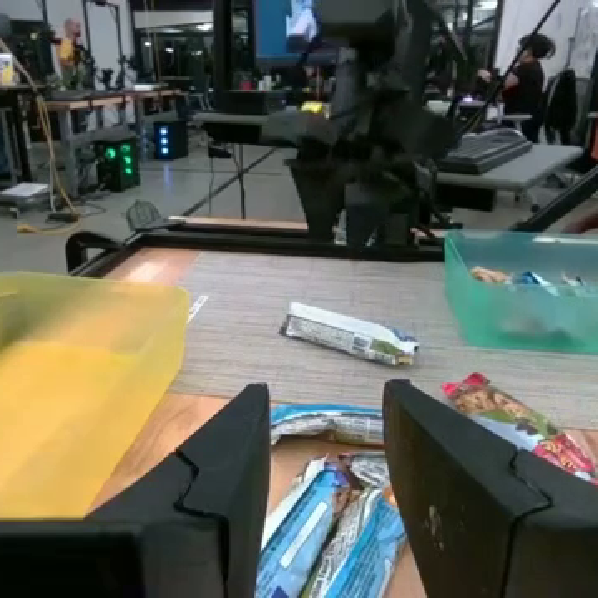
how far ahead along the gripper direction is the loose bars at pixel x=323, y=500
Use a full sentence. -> For the fingertips to be even with the loose bars at pixel x=323, y=500, the arm must advance 5.7 in.
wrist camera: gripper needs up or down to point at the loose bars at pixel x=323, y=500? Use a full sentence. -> From the wrist cam's viewpoint, getting the tool on the loose bars at pixel x=323, y=500 means going down.
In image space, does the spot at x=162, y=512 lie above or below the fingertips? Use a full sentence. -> In the photo, the spot at x=162, y=512 is below the fingertips.
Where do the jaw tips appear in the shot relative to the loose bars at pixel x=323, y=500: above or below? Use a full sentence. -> In the shot, the jaw tips are above the loose bars at pixel x=323, y=500.
